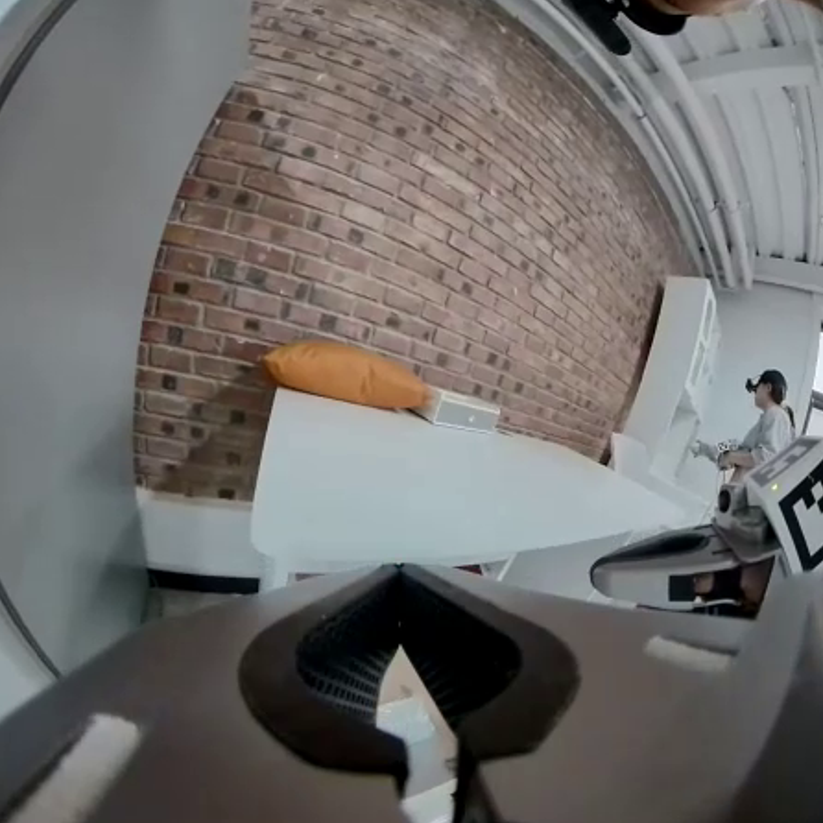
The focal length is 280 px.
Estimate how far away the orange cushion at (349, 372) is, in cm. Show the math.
True size ≈ 36.2 cm
Endpoints: (265, 354), (427, 390)
Size in the image = √((427 - 265)² + (390 - 354)²) = 166 px
Distance from the camera = focal length · true size / size in the image = 280 · 36.2 / 166 = 61.1 cm
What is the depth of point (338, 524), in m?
0.211
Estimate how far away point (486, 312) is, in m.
0.866
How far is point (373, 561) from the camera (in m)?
0.197
